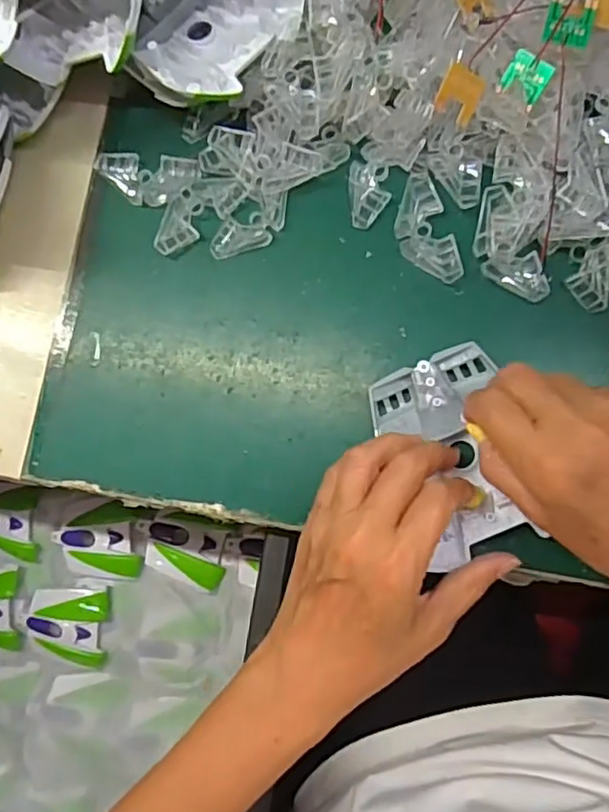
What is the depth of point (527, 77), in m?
0.34
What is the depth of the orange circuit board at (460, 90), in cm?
35.4
